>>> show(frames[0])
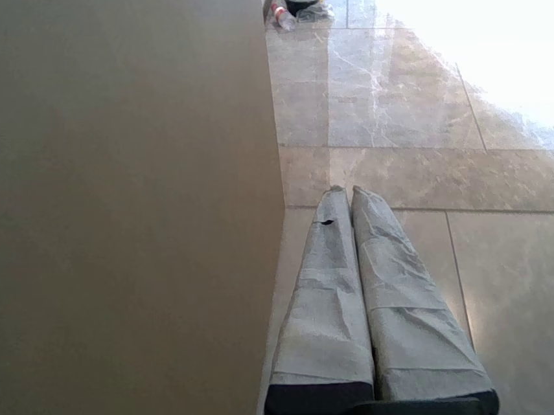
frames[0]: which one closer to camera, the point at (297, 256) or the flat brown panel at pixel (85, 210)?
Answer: the flat brown panel at pixel (85, 210)
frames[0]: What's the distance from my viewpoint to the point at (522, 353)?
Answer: 0.748 meters
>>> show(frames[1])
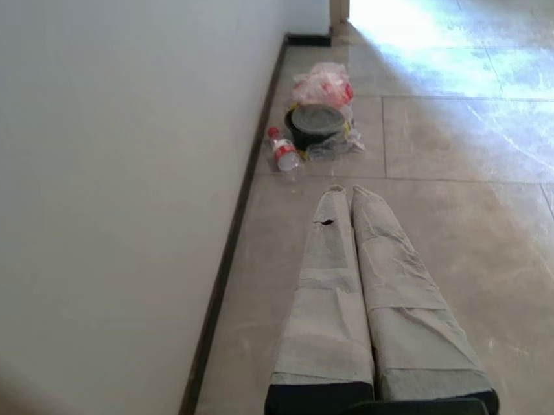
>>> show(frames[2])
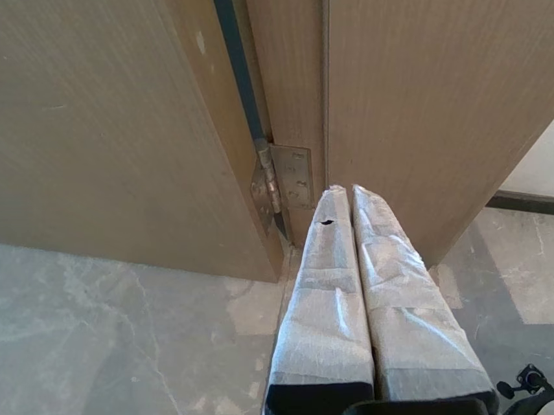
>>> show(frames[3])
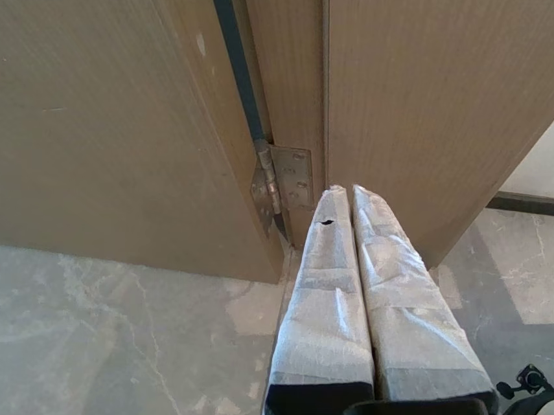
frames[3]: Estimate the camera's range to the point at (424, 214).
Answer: 0.515 meters
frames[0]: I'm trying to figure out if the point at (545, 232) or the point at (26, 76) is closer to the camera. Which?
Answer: the point at (26, 76)
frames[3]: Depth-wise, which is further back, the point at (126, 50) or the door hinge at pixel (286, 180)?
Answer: the door hinge at pixel (286, 180)
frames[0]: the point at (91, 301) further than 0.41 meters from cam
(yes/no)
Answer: no
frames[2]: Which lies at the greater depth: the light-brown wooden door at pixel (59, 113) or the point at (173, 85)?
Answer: the light-brown wooden door at pixel (59, 113)
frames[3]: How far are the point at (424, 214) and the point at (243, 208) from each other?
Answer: 0.227 meters
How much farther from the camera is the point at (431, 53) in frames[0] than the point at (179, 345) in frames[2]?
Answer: 0.895 meters
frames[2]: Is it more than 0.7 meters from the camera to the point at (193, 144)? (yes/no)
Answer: no
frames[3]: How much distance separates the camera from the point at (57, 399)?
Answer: 0.691 meters
